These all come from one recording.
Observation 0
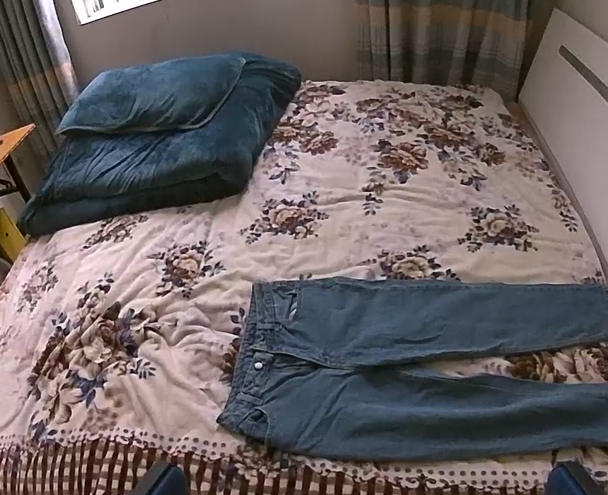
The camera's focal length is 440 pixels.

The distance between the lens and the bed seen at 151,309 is 0.99 m.
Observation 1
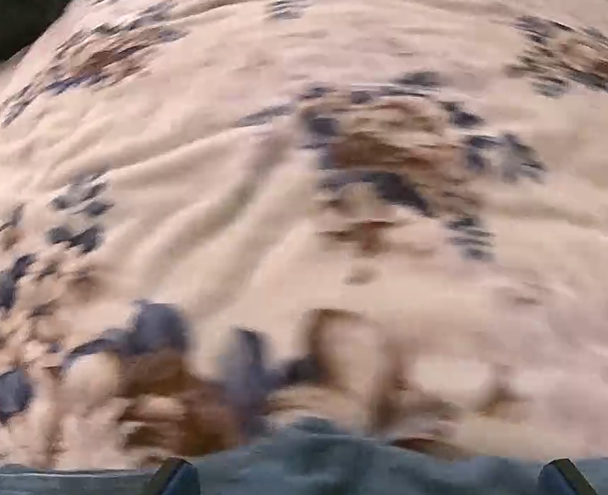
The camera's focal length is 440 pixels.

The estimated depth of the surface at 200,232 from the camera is 0.29 m.
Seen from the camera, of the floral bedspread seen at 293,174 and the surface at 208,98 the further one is the surface at 208,98.
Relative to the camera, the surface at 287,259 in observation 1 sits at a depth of 0.27 m.
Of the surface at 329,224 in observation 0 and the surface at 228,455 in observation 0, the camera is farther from the surface at 329,224 in observation 0.
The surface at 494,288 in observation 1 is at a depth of 0.25 m.
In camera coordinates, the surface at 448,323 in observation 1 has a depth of 0.24 m.
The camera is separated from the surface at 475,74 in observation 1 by 0.37 m.
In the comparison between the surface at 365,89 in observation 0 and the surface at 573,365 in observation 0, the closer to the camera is the surface at 573,365 in observation 0.
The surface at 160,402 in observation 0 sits 0.80 m from the camera.
